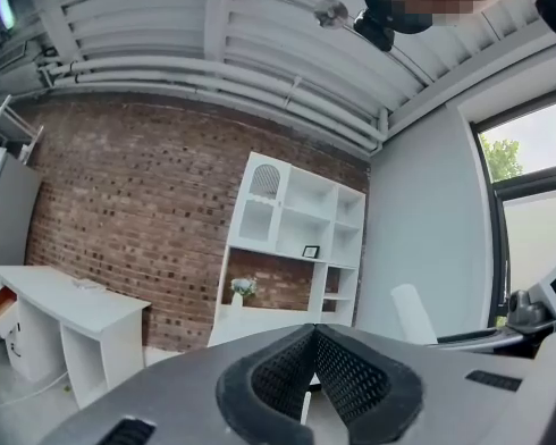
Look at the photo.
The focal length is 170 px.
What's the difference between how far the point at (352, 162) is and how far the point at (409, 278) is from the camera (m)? 0.74
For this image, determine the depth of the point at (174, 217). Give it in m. 1.28
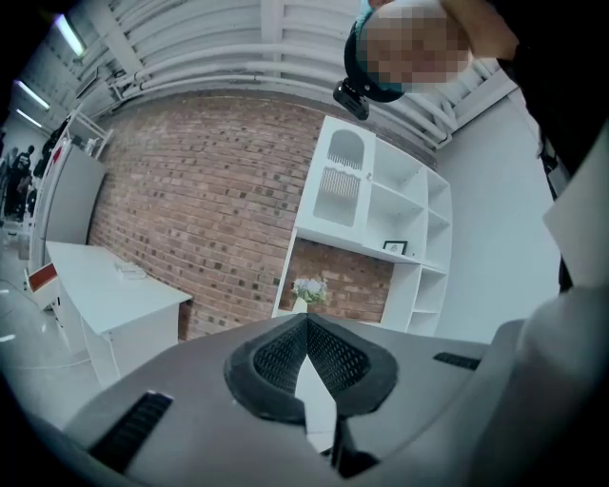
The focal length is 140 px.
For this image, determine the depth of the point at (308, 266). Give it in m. 0.87
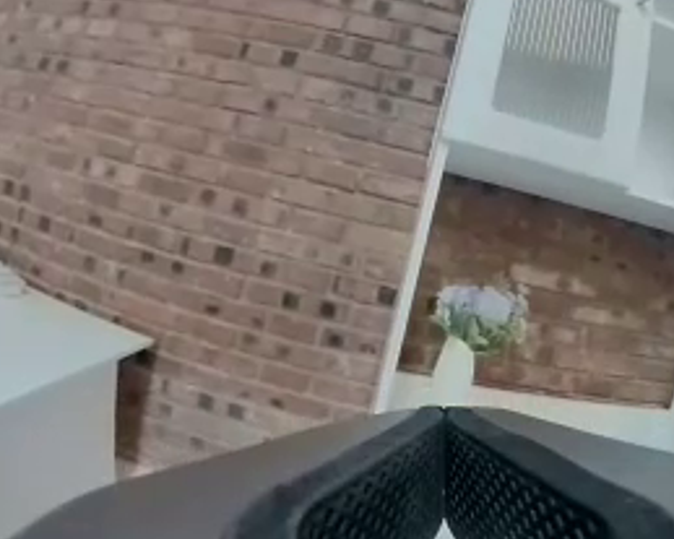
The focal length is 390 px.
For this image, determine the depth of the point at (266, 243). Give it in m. 0.89
